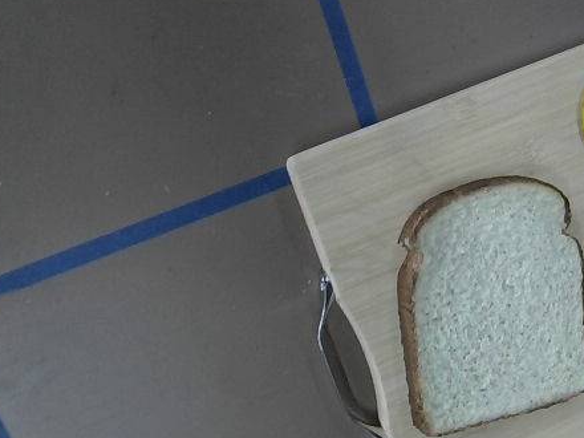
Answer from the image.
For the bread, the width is 10.5 centimeters.
